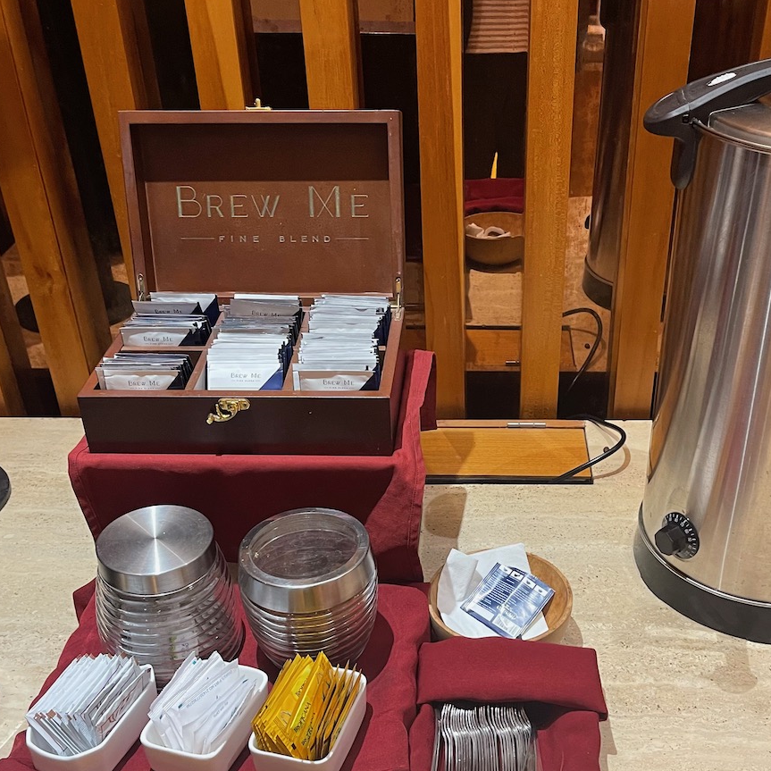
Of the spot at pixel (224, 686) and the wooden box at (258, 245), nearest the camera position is the spot at pixel (224, 686).
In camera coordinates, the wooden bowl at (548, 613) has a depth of 1.10 m.
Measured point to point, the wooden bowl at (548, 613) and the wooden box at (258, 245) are 0.43 m apart.
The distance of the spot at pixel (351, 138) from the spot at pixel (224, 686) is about 0.50 m.
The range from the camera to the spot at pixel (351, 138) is 1.18 m.
